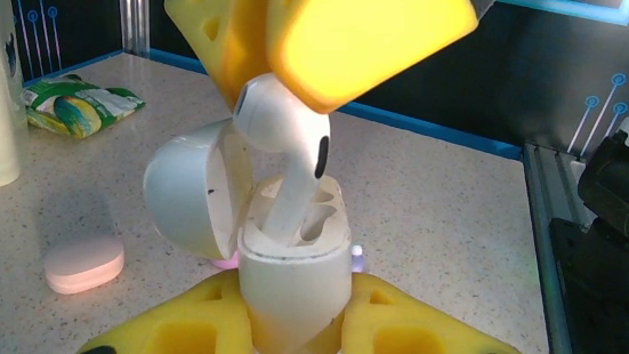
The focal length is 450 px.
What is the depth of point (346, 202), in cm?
49.4
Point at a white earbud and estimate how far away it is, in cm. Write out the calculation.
Pixel: (273, 119)
Edges: (269, 73), (305, 213)
Span in pixels = sqrt((305 - 269)^2 + (213 - 73)^2) = 145 px
Physical span: about 2.4 cm
Distance from the camera = focal length * physical span / span in pixels = 450 * 2.4 / 145 = 7.4 cm
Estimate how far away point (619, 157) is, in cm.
35.0
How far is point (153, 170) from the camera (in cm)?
7.5
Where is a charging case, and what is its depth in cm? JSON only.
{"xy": [207, 207], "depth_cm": 6.9}
